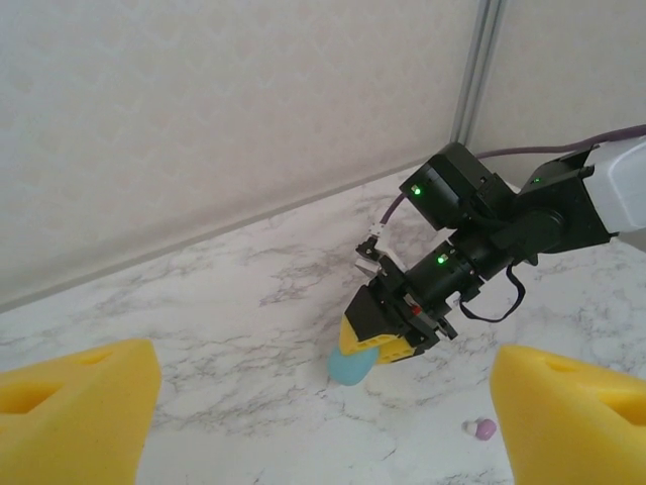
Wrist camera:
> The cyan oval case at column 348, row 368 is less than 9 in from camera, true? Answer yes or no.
No.
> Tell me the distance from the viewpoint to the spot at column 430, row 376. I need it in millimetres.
Maybe 442 mm.
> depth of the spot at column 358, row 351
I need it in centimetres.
About 38.7 cm from the camera.
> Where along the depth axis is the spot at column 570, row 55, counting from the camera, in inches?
About 26.6 in.
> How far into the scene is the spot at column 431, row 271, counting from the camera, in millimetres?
Maybe 367 mm.
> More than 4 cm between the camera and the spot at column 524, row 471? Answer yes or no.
Yes.
